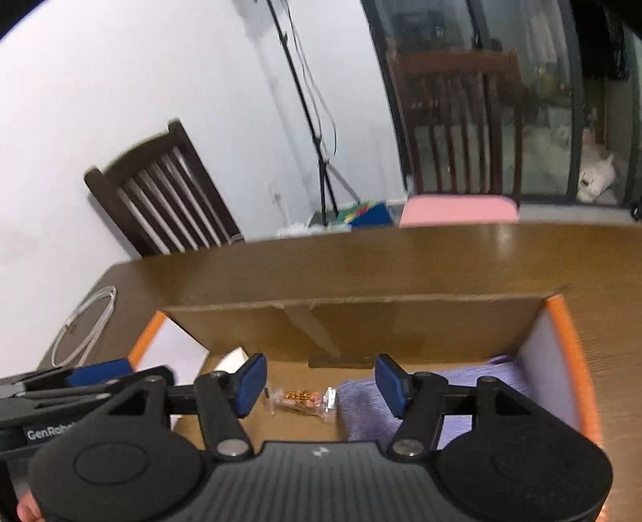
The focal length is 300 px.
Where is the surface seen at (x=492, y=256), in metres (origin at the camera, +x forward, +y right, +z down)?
(0.289, 0.189, -0.038)

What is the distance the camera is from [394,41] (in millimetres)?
1129

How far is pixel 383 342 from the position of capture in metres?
0.224

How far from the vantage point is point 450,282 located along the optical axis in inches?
11.11

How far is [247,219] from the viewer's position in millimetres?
1225

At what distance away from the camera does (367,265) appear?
0.336 meters

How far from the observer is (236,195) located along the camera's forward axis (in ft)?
3.753

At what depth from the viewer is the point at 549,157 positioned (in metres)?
1.318

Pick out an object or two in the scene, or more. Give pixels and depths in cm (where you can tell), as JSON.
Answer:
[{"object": "folded lilac fleece cloth", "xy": [458, 425], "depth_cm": 15.3}, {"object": "small clear snack packet", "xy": [301, 398]}]

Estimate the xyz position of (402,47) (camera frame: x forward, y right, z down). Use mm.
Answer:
(1149, 431, -1297)

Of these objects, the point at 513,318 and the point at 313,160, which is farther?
the point at 313,160

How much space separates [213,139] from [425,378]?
1170mm

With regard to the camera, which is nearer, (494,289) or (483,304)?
(483,304)

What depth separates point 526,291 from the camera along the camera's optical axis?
9.57 inches

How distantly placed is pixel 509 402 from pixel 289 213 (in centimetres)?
157.9

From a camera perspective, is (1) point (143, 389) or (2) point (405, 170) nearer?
(1) point (143, 389)

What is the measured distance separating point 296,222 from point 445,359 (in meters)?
1.524

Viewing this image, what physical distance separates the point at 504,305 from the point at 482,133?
100.5 cm
